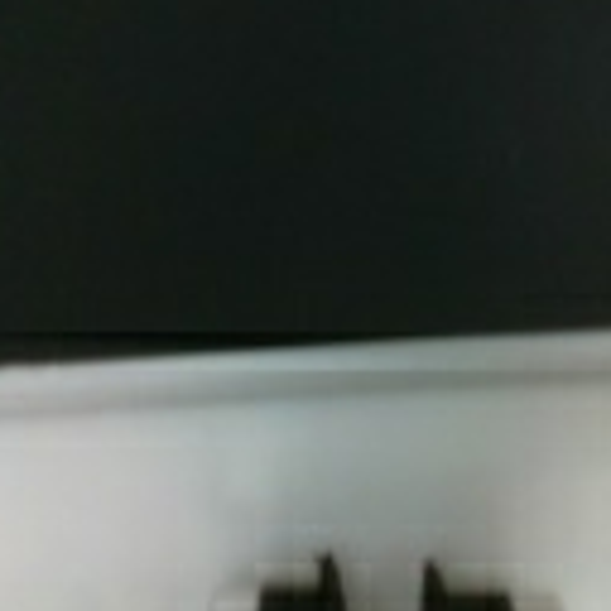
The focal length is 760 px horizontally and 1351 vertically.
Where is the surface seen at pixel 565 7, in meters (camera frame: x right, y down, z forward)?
(0.041, -0.027, 0.118)

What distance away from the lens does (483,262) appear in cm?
13.1

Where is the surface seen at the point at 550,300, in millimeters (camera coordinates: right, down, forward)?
(42, 0, 130)

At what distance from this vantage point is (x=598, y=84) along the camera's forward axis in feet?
0.40

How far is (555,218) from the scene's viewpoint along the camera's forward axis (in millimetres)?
127

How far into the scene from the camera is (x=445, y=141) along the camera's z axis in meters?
0.13

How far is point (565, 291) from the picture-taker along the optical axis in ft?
0.42

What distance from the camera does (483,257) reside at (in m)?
0.13

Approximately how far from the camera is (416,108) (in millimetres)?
127

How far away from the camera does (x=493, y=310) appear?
0.433 feet

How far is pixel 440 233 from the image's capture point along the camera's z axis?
13.1 centimetres

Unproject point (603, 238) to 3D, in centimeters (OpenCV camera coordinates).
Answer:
(5.0, -0.6, 12.6)
